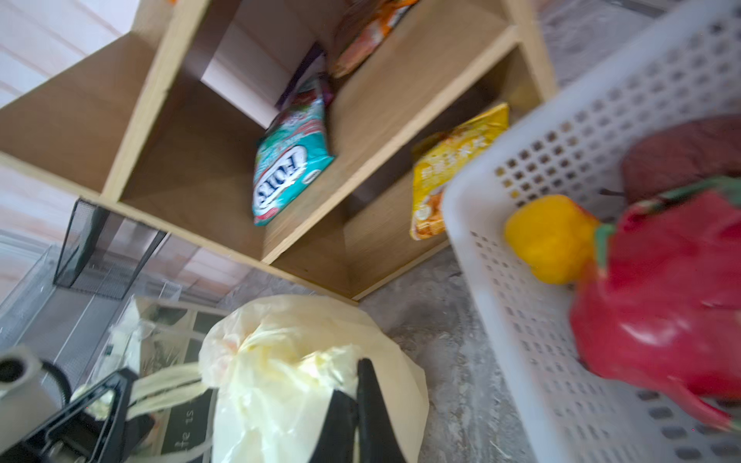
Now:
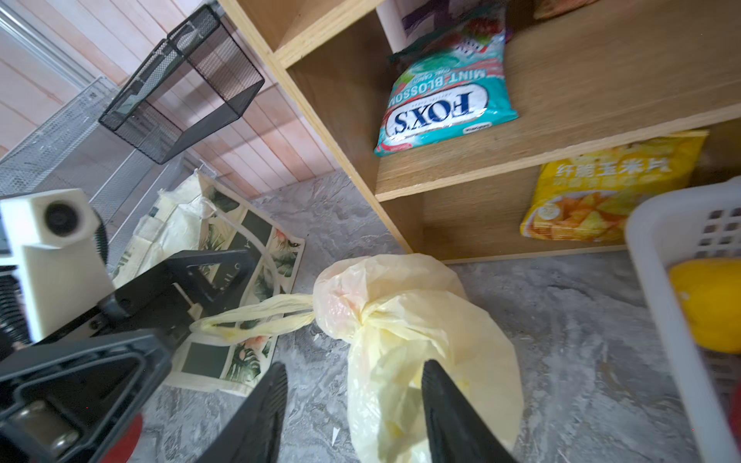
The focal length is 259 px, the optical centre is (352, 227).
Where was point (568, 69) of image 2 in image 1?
[362, 107]
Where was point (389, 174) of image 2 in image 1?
[269, 238]
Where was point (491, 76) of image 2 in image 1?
[308, 134]
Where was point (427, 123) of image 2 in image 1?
[277, 187]
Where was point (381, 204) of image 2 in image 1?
[272, 265]
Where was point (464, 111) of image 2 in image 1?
[295, 168]
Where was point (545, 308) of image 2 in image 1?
[451, 299]
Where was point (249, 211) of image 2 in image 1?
[200, 312]
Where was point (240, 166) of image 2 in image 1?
[204, 271]
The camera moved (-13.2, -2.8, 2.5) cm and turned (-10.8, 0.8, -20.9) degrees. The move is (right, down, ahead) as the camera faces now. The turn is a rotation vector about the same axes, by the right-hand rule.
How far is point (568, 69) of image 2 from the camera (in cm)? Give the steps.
Same point in image 1: (362, 107)
Lens distortion: small, but non-square pixels can throw off triangulation
Depth ≈ 22.7 cm
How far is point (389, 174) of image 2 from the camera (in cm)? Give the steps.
Same point in image 1: (269, 238)
Lens distortion: small
With the camera's turn undone = (269, 238) rotated by (10.8, -0.8, 20.9) degrees = (274, 158)
Disparity in x = 274 - 389 = -115 px
Pixels from centre = 274 - 352 = -78 px
Depth = (focal length · move right - pixels from centre · move ahead) / disparity = (259 · (-13.2) - (-78) · 2.5) / (-115) = (-3418.8 - (-195)) / (-115) = -3223.8 / (-115) = 28.0 cm
